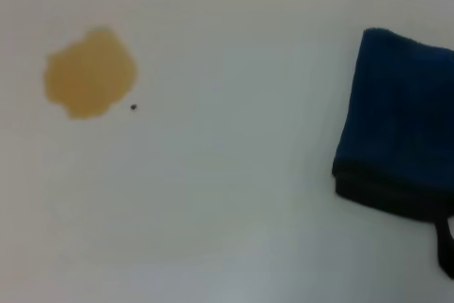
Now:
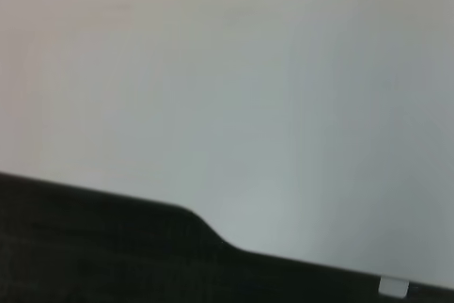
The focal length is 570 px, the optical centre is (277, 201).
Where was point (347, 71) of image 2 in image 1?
out of view
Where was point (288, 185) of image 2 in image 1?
out of view
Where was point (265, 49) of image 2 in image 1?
[245, 300]
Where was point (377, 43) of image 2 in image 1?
[382, 301]
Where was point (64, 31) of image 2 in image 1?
[0, 264]
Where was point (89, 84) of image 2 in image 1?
out of view
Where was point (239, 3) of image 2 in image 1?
[216, 239]
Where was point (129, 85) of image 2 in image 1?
out of view
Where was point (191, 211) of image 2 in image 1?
out of view
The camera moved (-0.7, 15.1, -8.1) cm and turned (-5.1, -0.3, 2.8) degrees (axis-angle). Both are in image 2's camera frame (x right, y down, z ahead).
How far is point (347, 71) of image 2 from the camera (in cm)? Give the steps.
In image 1: out of view, so can't triangulate
Depth by eye ≈ 44.7 cm
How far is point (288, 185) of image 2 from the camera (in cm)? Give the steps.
In image 1: out of view, so can't triangulate
Depth by eye ≈ 43.5 cm
